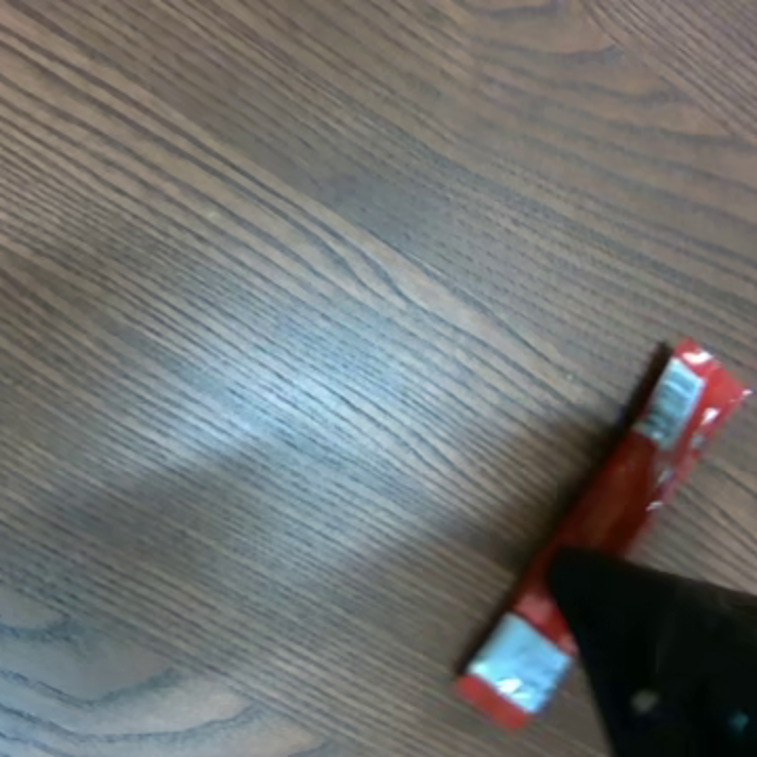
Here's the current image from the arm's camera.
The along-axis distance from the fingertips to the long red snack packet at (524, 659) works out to 11 centimeters.
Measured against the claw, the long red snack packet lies right.
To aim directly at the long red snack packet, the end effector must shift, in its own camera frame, down.
